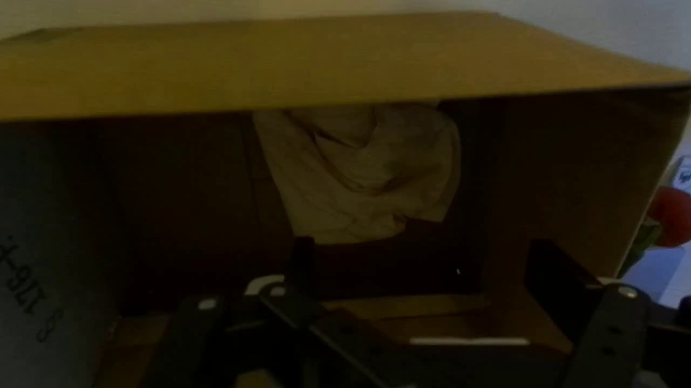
Distance from camera: which is greater, point (x=312, y=228) or point (x=533, y=57)?
=> Point (x=312, y=228)
